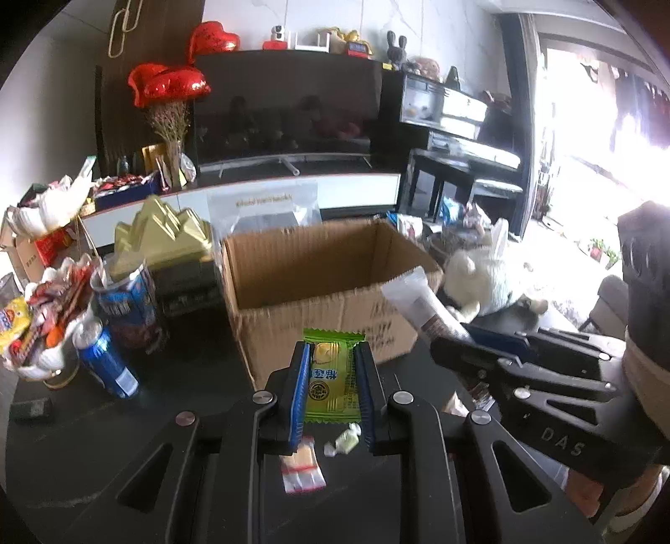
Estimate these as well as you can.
Q1. how far away is point column 294, row 280 from the camera in this shot
In metres, please.
A1. 0.384 metres

Q2. I'd like the distance from the camera to point column 313, row 335. In metres, please.
A2. 0.130 metres

Q3. In this image, which is closer: point column 270, row 434 or point column 235, row 256?
A3. Point column 270, row 434

Q4. How far back from the lens is point column 289, row 230? In metres, please.
A4. 0.334 metres

Q5. When you look at this photo, can you tell me which of the two, point column 511, row 206 or point column 484, row 355, is positioned farther away from the camera that took it?
A5. Point column 511, row 206

Q6. Next, the distance between point column 294, row 280 and point column 235, row 256. In metres, please.
A6. 0.099 metres

Q7. Straight-line distance, point column 313, row 335 to point column 270, row 434? In metres, please.
A7. 0.067 metres

